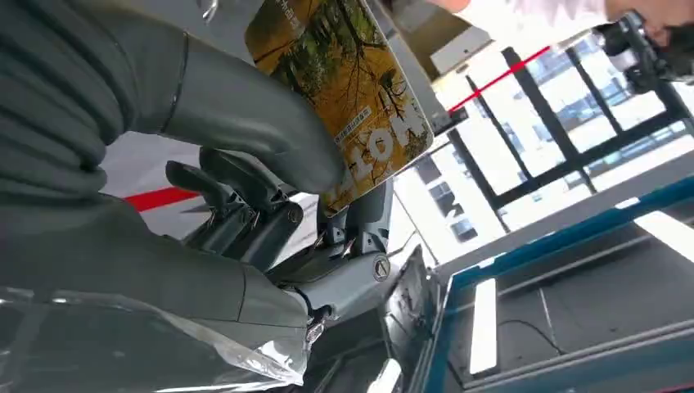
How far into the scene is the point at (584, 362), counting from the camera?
I'd estimate 1.89 meters.

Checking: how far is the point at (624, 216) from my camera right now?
Its depth is about 3.30 meters.

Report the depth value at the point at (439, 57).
Looks like 2.31 meters.

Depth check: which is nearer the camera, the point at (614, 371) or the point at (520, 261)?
The point at (614, 371) is closer to the camera.

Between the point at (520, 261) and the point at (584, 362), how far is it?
It's about 1.93 meters.

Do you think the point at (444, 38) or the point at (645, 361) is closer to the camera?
That's the point at (645, 361).

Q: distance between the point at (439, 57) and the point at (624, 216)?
Close to 2.49 meters.

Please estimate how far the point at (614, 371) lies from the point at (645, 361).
That's roughly 0.15 meters.

